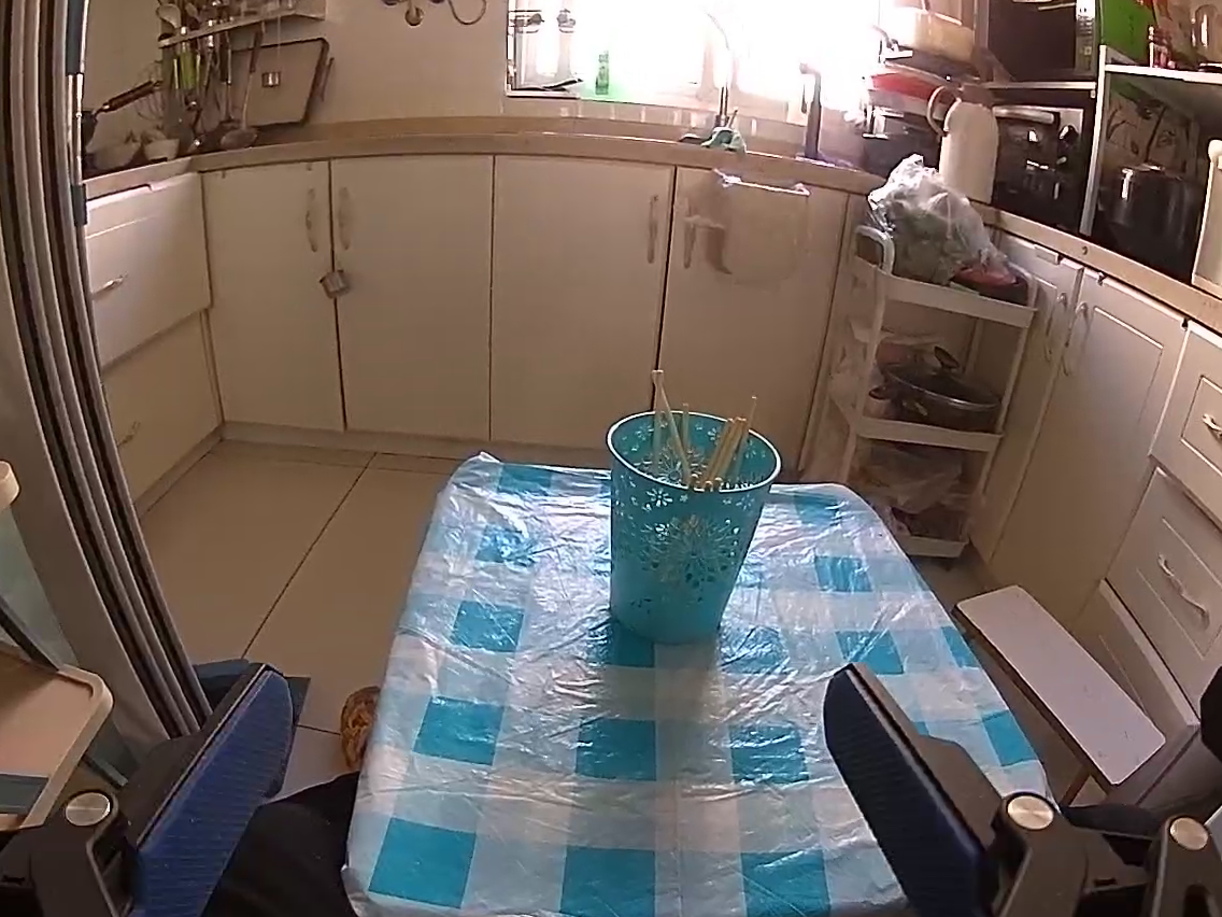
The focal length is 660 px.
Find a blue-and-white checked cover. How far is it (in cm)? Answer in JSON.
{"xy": [609, 840], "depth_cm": 37.1}
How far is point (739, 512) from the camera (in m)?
0.464
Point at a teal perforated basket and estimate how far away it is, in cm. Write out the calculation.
Pixel: (680, 544)
Edge pixels: (611, 520), (749, 545)
Apparent span = √((749 - 611)² + (545 - 520)²) = 140 px
True span ≈ 10.8 cm
Distance from the camera = focal length × true span / apparent span = 660 × 10.8 / 140 = 50.9 cm
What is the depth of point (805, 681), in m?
0.496
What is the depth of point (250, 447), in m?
1.635
